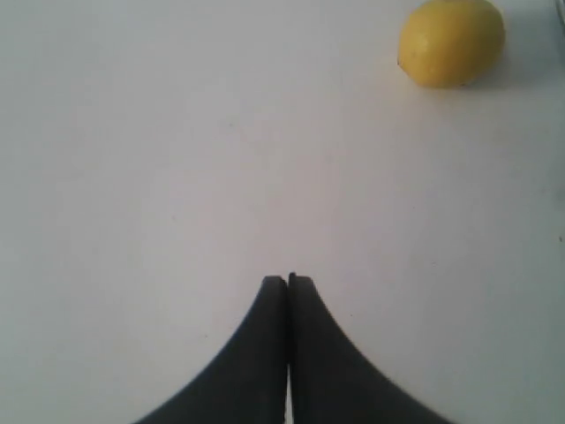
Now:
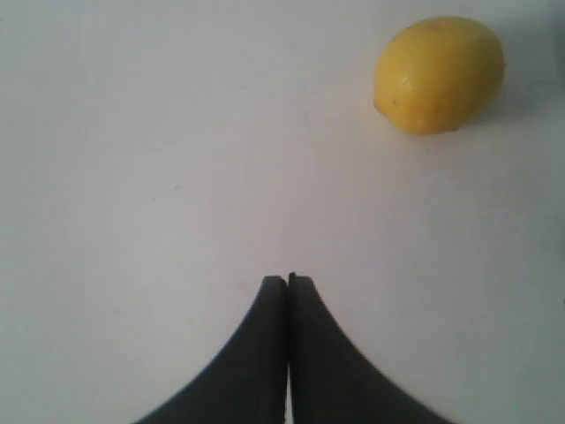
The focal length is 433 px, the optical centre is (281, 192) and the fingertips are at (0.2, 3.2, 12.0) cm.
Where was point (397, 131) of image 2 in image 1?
[417, 87]
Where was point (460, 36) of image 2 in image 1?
[468, 3]
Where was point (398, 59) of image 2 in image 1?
[417, 20]
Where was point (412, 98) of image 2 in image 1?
[427, 49]
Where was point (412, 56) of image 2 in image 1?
[429, 17]
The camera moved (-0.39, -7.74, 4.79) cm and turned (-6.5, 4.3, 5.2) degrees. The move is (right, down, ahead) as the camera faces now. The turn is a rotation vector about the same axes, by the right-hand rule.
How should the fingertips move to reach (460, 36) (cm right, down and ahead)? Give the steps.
Match in image 1: (468, 3)
Lens distortion: small
Corrected for the turn = (468, 3) rotated by (6.5, -4.3, -5.2) degrees = (420, -68)
Shift in y = -68 - 36 = -104 px
Pixels from centre = -68 - 192 = -260 px
Depth = (focal length * move down - pixels from centre * move ahead) / shift = (433 * (-7.74) - (-260) * 4.79) / (-104) = (-3351.42 - (-1245.4)) / (-104) = -2106.02 / (-104) = 20.3 cm
Right of the camera = (x - centre x) * depth / focal length = (460 - 281) * 20.3 / 433 = 8.4 cm
Down from the camera = (y - centre y) * depth / focal length = (36 - 192) * 20.3 / 433 = -7.3 cm
Offset = (right, down, depth) - fingertips = (8.4, -7.3, 20.3) - (0.2, 3.2, 12.0) = (8.2, -10.5, 8.3) cm
Would closing now pinch that exact spot? no
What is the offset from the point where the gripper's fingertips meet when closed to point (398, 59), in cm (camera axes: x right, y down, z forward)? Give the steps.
Match in image 1: (417, 20)
Lens distortion: small
Corrected for the turn = (417, 20) rotated by (6.5, -4.3, -5.2) degrees = (370, -46)
Shift in y = -46 - 59 = -105 px
Pixels from centre = -46 - 192 = -238 px
Depth = (focal length * move down - pixels from centre * move ahead) / shift = (433 * (-7.74) - (-238) * 4.79) / (-105) = (-3351.42 - (-1140.02)) / (-105) = -2211.4 / (-105) = 21.1 cm
Right of the camera = (x - centre x) * depth / focal length = (398 - 281) * 21.1 / 433 = 5.7 cm
Down from the camera = (y - centre y) * depth / focal length = (59 - 192) * 21.1 / 433 = -6.5 cm
Offset = (right, down, depth) - fingertips = (5.7, -6.5, 21.1) - (0.2, 3.2, 12.0) = (5.5, -9.7, 9.1) cm
Would closing now pinch that exact spot? no
